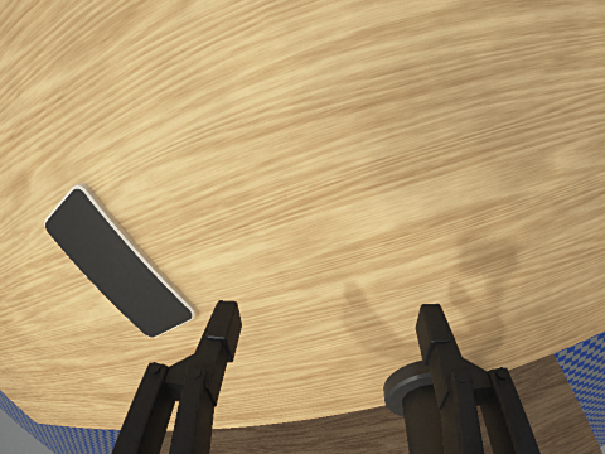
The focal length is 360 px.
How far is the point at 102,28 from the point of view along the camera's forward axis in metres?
0.197

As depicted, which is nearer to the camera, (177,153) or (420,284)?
(177,153)

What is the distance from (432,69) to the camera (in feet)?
0.659

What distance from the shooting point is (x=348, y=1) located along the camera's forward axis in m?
0.185

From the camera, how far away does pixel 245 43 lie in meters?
0.202

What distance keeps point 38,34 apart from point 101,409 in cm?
50.7

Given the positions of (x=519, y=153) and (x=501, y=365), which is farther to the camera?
(x=501, y=365)

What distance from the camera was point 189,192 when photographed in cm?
25.6

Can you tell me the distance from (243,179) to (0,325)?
456mm

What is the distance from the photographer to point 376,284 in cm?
28.7

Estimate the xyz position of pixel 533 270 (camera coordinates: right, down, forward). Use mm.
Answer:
(205, 39, 271)

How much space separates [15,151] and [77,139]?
0.267 feet

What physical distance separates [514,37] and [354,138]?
131 millimetres

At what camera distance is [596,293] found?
0.923 feet

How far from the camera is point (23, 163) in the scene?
0.824ft

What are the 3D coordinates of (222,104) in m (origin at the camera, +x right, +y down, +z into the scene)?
(-0.053, -0.080, 0.222)

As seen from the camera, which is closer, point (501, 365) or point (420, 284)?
point (420, 284)
